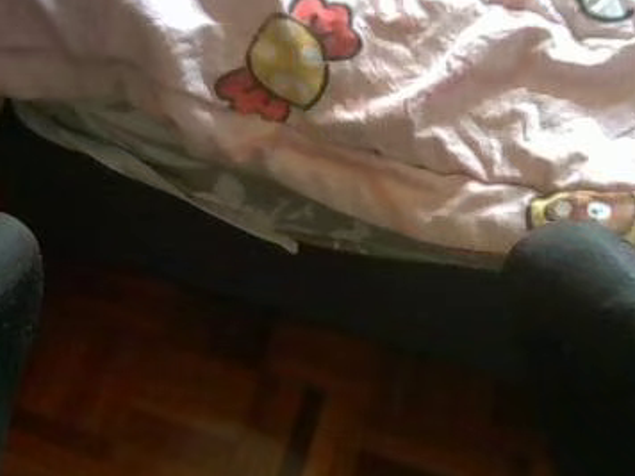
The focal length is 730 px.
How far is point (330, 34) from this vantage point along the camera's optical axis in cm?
49.9

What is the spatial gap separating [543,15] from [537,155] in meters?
0.101

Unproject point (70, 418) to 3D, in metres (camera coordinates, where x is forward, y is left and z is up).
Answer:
(0.793, 0.278, -0.203)

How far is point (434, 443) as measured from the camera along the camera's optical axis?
82.8cm

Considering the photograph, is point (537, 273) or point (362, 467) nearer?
point (537, 273)

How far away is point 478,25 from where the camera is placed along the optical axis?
0.504 meters

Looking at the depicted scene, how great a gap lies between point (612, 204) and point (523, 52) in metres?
0.116

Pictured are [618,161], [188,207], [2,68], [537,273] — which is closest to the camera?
[537,273]

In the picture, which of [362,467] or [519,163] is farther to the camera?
[362,467]

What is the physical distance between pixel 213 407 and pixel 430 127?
45.0cm

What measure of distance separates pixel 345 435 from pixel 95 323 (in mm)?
313

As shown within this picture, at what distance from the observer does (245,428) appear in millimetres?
810

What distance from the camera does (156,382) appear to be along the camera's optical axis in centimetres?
81.7

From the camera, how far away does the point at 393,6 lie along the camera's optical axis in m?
0.506

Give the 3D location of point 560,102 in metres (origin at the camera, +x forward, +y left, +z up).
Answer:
(0.506, -0.160, 0.090)

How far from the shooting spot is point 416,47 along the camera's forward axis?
1.667ft

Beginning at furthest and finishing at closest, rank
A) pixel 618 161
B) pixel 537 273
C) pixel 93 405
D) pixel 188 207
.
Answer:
pixel 93 405
pixel 188 207
pixel 618 161
pixel 537 273

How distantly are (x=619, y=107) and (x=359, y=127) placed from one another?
17.0 cm

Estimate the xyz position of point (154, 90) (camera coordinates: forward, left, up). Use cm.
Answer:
(50.5, 11.6, 10.5)

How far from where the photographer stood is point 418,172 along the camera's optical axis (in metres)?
0.524

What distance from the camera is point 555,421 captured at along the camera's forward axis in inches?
3.67

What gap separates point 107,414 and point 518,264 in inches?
30.21

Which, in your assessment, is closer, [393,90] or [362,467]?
[393,90]
